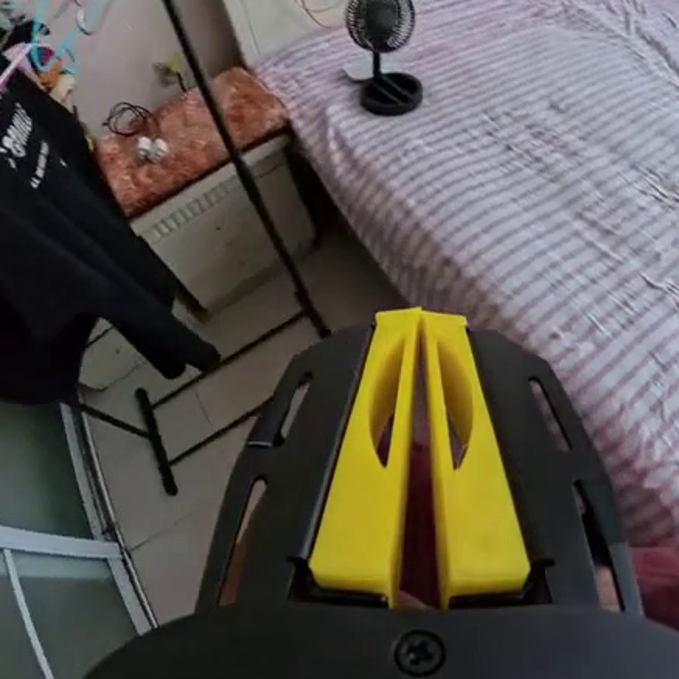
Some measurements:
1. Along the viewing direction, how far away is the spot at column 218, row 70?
roughly 108.7 cm
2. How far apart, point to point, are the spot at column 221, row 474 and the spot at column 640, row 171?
roughly 126.9 cm
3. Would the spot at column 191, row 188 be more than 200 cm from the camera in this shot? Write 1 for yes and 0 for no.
0
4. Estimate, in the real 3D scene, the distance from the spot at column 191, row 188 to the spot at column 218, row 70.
roughly 42.5 cm
